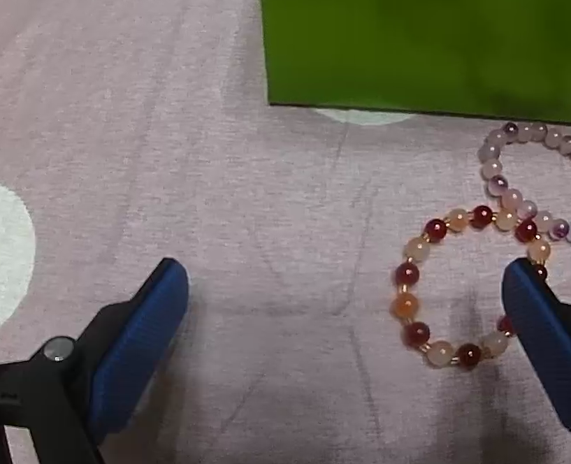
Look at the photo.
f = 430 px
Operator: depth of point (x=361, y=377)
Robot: 128 mm
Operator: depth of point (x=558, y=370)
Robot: 77 mm
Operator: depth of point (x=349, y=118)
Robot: 165 mm
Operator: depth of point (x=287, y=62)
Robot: 144 mm
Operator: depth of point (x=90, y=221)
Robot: 150 mm
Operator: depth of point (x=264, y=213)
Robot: 151 mm
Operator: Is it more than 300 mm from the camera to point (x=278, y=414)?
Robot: no
